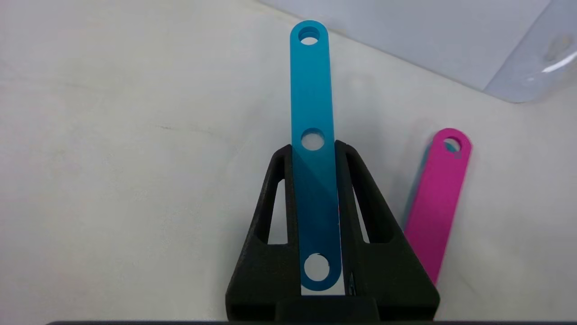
Operator: Depth reading at the spot at x=509, y=87?
a. 24.1 cm
b. 12.1 cm
c. 17.1 cm
d. 8.6 cm
Robot: c. 17.1 cm
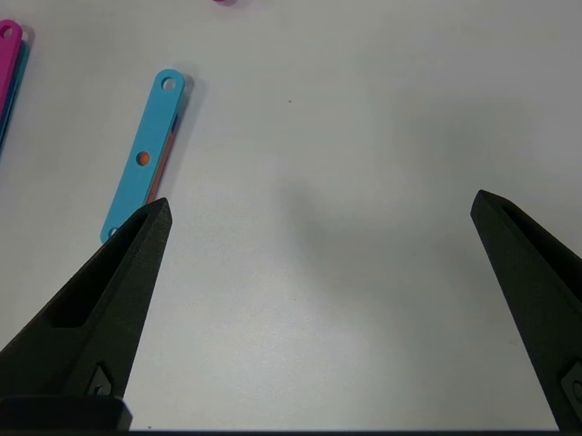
Operator: Depth reading at the blue bar near x=147, y=151?
a. 5.1 cm
b. 2.3 cm
c. 24.5 cm
d. 11.2 cm
Robot: c. 24.5 cm
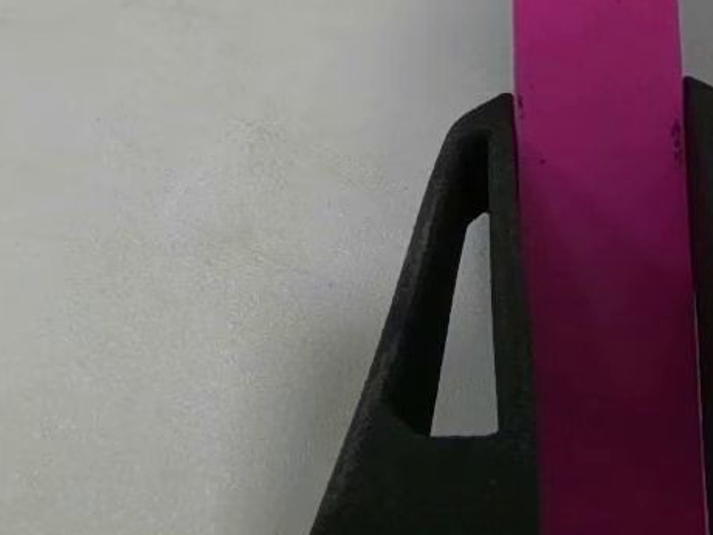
Operator: Depth reading at the pink bar near x=597, y=2?
a. 48.6 cm
b. 11.8 cm
c. 98.5 cm
d. 23.9 cm
Robot: b. 11.8 cm
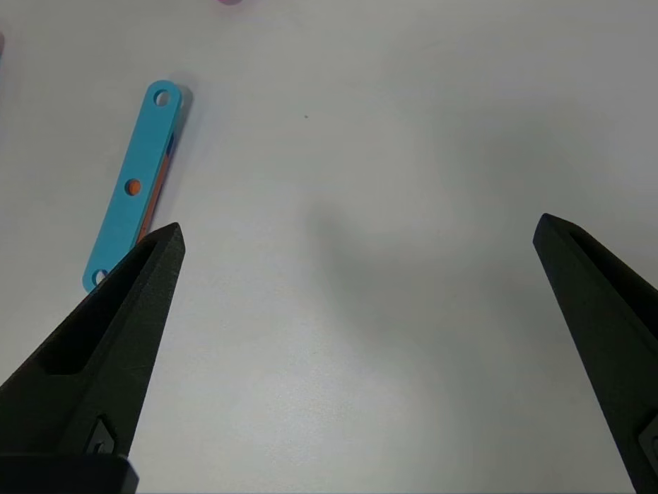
Operator: Depth reading at the blue bar near x=132, y=182?
a. 24.3 cm
b. 11.6 cm
Robot: a. 24.3 cm
